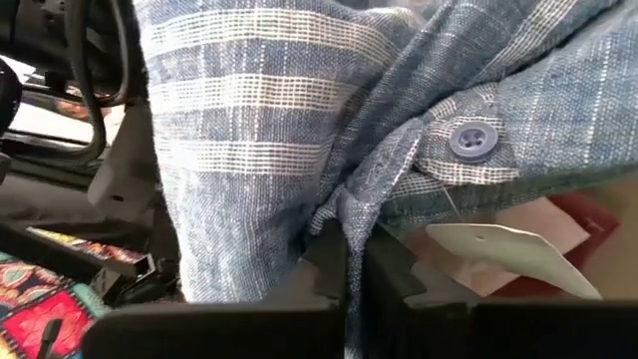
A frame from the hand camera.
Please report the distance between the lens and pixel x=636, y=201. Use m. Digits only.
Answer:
0.174
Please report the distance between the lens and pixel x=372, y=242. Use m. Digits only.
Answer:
0.083
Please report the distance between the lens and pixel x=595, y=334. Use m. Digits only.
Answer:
0.034
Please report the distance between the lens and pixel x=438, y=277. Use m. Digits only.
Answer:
0.064
